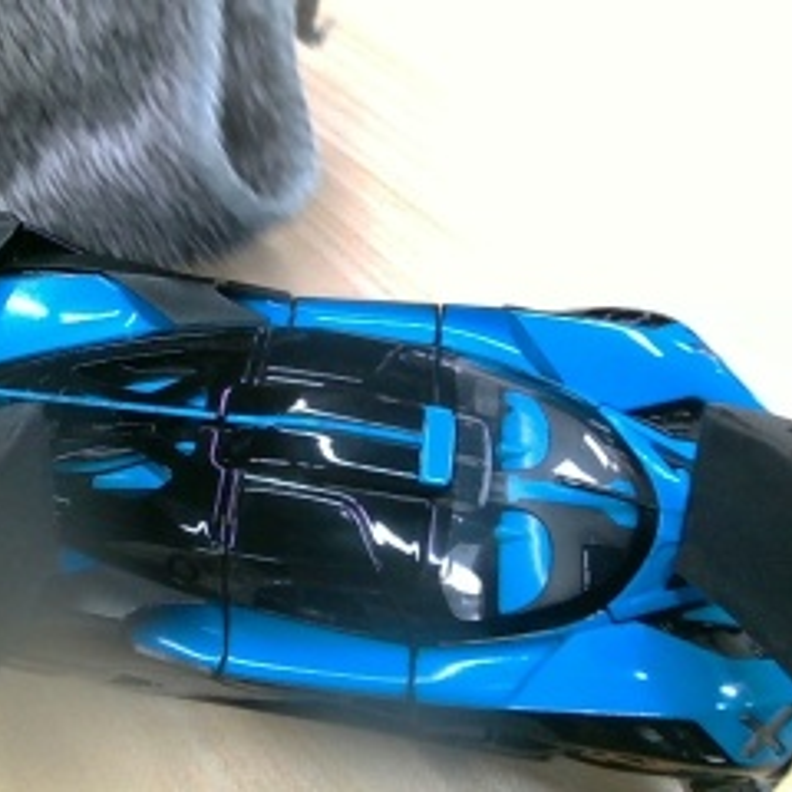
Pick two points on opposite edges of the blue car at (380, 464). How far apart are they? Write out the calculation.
Physical size ≈ 6.2 cm
Edge pixels: (336, 709), (409, 306)
Size in pixels = √((409 − 336)² + (709 − 306)²) = 410 px
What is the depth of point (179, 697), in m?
0.113
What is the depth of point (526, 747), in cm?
9.5
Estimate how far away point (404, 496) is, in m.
0.094
